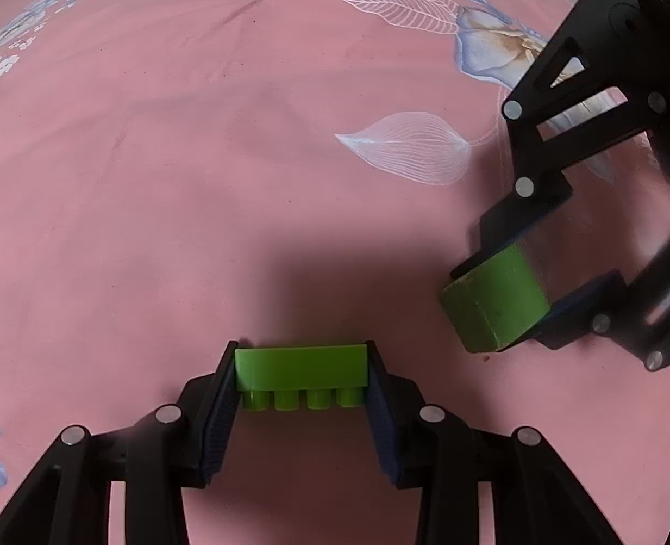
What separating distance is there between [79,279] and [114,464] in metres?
0.091

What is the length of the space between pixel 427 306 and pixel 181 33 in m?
0.238

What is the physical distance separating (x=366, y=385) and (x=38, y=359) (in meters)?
0.135

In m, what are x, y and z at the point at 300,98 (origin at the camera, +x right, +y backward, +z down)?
(-0.016, -0.156, -0.091)

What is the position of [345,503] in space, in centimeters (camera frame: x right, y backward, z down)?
(0.6, -10.0, 8.4)

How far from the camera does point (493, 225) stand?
0.116 meters

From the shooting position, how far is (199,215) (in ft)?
0.420

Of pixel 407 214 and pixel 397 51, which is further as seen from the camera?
pixel 397 51

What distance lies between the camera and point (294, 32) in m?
0.175

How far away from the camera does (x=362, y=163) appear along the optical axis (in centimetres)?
14.5

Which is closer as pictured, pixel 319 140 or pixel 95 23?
pixel 319 140

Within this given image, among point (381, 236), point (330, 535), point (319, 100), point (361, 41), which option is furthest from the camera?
point (361, 41)

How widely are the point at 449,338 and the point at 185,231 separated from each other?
11.4cm

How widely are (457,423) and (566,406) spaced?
0.089 m

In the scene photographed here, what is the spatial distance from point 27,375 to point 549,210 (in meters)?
0.216

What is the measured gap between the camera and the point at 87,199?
12.5 cm

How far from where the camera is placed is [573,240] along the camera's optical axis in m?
0.143

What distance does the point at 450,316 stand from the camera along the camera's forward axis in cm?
12.4

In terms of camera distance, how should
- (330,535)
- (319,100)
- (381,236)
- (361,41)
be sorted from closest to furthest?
(330,535) → (381,236) → (319,100) → (361,41)

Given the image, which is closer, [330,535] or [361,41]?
[330,535]

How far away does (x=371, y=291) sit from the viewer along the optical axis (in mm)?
126

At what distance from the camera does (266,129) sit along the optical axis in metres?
0.146

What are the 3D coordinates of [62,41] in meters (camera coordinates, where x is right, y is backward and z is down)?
(-0.256, -0.177, -0.226)
